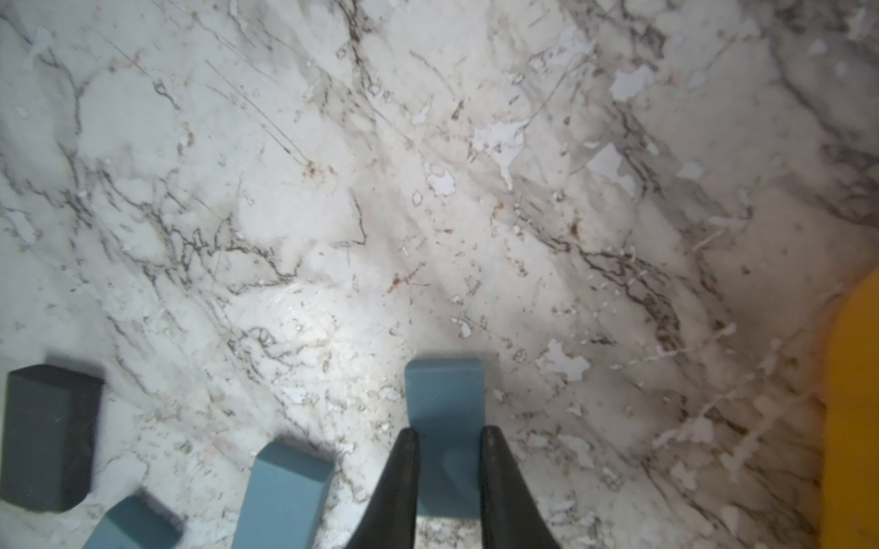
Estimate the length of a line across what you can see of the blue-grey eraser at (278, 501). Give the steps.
Physical size ≈ 2.6 cm
Edges: (246, 492), (321, 513)
Size in the image = sqrt((321 - 246)^2 + (513 - 492)^2) = 78 px
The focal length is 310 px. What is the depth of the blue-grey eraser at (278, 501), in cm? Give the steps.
Depth = focal length * physical size / size in the image = 310 * 2.6 / 78 = 10.3 cm
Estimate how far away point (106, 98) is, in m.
0.105
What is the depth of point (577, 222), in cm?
9.8
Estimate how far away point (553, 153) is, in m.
0.097
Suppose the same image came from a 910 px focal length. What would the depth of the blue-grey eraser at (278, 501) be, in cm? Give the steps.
Depth = focal length * physical size / size in the image = 910 * 2.6 / 78 = 30.3 cm
